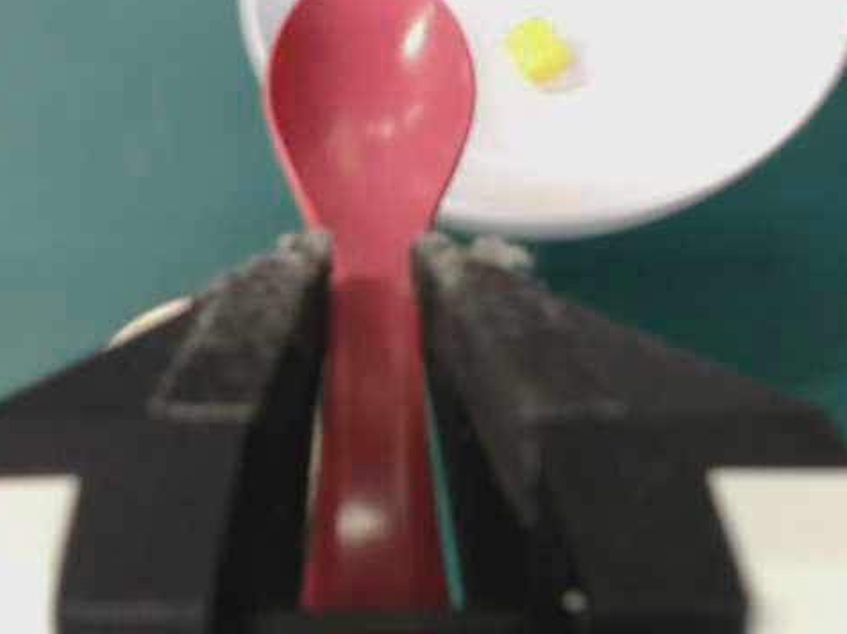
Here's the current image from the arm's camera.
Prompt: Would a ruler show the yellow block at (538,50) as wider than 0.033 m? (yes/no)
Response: no

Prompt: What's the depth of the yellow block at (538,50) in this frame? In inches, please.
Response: That's 13.0 in.

